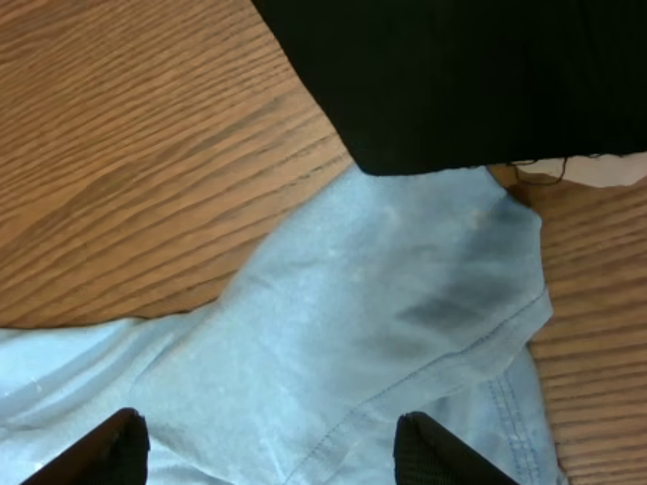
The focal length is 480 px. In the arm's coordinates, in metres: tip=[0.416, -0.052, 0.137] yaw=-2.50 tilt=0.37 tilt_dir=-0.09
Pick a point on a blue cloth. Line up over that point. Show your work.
Blue cloth: at (372, 321)
Where the gripper would land: (352, 285)
Gap right in the picture ≈ 0.010 m
Gap up in the picture ≈ -0.016 m
Picture right, in the arm's axes = (cos(yaw), sin(yaw)) = (cos(-2.50), sin(-2.50)) = (-0.801, -0.598)
Picture up, in the arm's axes = (-sin(yaw), cos(yaw)) = (0.598, -0.801)
Move = gap right · picture right + gap up · picture up = 0.010 · (-0.801, -0.598) + (-0.016) · (0.598, -0.801) = (-0.018, 0.007) m
Target = tip + move = (0.416, -0.052) + (-0.018, 0.007) = (0.398, -0.045) m
Length of the move = √((-0.018)² + 0.007²) = 0.019 m
Lined up before moving (within 0.02 m)? 0.019 < 0.02, so yes
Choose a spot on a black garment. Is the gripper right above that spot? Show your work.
Black garment: at (454, 82)
Where the gripper would land: (352, 285)
Gap right in the picture ≈ 0.032 m
Gap up in the picture ≈ 0.072 m
Picture right, in the arm's axes = (cos(yaw), sin(yaw)) = (cos(-2.50), sin(-2.50)) = (-0.801, -0.598)
Picture up, in the arm's axes = (-sin(yaw), cos(yaw)) = (0.598, -0.801)
Move = gap right · picture right + gap up · picture up = 0.032 · (-0.801, -0.598) + 0.072 · (0.598, -0.801) = (0.017, -0.077) m
Target = tip + move = (0.416, -0.052) + (0.017, -0.077) = (0.433, -0.129) m
Length of the move = √(0.017² + (-0.077)²) = 0.079 m
Lined up (within 0.02 m)? 0.079 ≥ 0.02, so no
